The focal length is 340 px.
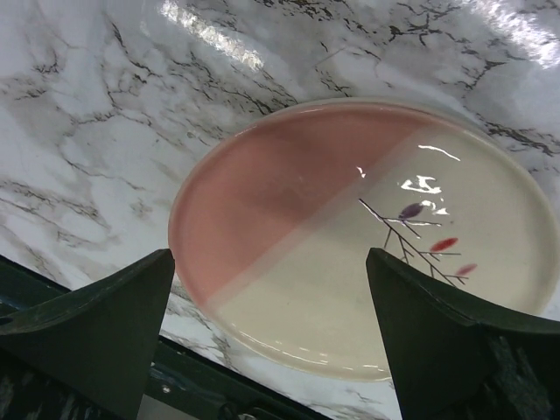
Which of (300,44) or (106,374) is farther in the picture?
(300,44)

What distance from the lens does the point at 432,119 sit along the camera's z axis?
13.8 cm

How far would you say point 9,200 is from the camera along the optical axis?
0.838 feet

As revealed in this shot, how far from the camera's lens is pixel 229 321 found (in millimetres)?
251

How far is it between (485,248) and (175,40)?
18.2 centimetres

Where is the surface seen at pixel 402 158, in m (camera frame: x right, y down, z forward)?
(0.053, -0.023, 0.152)

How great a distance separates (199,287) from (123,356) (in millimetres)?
128

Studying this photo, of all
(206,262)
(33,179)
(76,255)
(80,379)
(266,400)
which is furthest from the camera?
(266,400)

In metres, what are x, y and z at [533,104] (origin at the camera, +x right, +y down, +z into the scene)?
(0.108, -0.046, 0.146)

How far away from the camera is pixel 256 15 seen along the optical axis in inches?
5.80

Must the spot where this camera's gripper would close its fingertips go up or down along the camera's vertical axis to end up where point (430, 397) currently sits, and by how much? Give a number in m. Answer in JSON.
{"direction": "down", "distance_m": 0.027}

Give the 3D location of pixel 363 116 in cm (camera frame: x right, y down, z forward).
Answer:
(3.4, -3.9, 14.3)

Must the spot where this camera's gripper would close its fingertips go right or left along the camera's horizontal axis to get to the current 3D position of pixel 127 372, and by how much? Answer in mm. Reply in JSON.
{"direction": "left", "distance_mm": 42}

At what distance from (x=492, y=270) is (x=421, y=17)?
0.422ft

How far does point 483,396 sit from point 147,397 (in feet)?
1.465

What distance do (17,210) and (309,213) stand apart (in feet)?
0.759

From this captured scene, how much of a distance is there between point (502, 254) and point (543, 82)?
8.1cm

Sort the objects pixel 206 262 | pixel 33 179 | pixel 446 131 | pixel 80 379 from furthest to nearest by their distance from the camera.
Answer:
pixel 33 179 > pixel 206 262 > pixel 446 131 > pixel 80 379

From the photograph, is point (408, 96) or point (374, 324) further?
point (374, 324)

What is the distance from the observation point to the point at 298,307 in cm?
22.8

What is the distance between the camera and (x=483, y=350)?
0.063 m

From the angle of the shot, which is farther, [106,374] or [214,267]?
[214,267]

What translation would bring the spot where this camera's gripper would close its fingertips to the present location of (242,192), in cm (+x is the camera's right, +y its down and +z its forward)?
(-1.4, -3.0, 2.9)

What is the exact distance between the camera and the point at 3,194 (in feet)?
0.827

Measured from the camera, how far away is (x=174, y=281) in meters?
0.271

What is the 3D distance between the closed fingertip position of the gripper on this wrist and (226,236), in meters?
0.058

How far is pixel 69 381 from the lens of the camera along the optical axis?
7.8 centimetres
